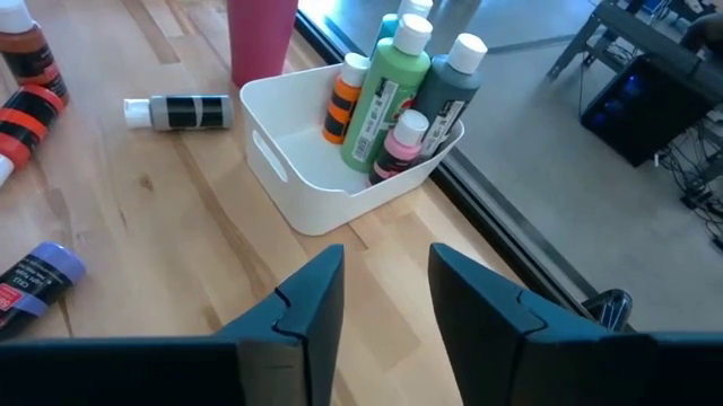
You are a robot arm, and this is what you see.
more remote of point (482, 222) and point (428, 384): point (482, 222)
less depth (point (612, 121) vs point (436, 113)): point (436, 113)
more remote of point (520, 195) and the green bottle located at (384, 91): point (520, 195)
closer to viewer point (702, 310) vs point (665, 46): point (702, 310)
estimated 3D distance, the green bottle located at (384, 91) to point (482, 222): 18 centimeters
